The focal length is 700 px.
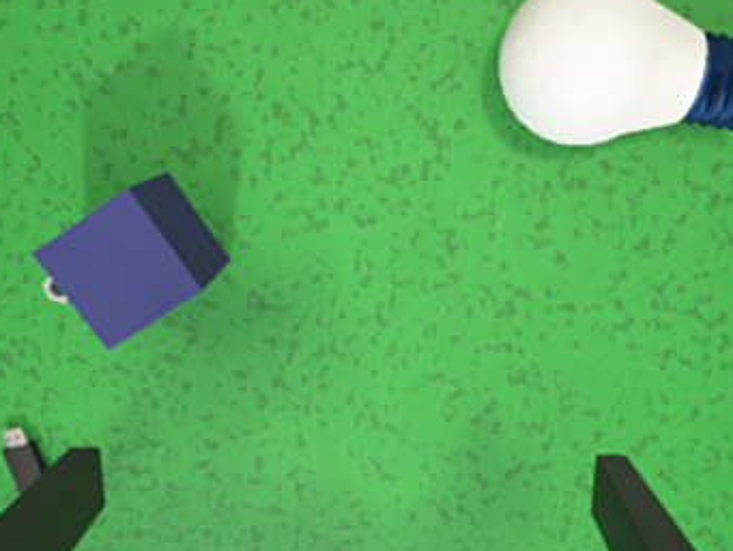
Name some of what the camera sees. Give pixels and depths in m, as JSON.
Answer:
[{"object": "bulb", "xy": [633, 65], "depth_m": 0.177}, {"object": "block", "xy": [134, 259], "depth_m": 0.208}, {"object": "plug", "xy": [22, 457], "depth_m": 0.263}]

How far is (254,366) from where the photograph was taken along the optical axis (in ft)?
0.835

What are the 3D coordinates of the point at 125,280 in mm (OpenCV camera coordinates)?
(-71, 2, 210)

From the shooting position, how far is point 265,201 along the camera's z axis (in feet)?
0.780

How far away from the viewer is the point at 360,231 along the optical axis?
0.784ft

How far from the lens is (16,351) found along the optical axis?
0.846 feet

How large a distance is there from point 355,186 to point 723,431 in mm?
160

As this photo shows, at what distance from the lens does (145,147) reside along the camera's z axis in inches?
9.25

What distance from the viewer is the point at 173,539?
276mm

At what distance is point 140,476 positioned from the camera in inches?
10.61

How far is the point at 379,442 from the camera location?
0.260 meters

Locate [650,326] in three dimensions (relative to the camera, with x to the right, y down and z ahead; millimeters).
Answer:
(99, 18, 243)
